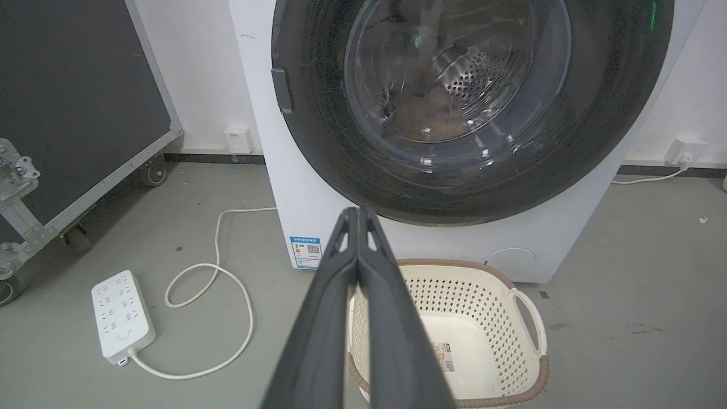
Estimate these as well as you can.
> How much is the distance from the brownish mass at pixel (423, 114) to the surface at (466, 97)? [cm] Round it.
7 centimeters.
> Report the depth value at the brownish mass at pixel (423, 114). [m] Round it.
0.47 meters.
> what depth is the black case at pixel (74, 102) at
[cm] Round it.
69 centimeters.
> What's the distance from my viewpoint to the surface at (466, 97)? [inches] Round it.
17 inches.
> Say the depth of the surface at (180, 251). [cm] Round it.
80 centimeters.
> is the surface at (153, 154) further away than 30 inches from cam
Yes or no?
Yes.
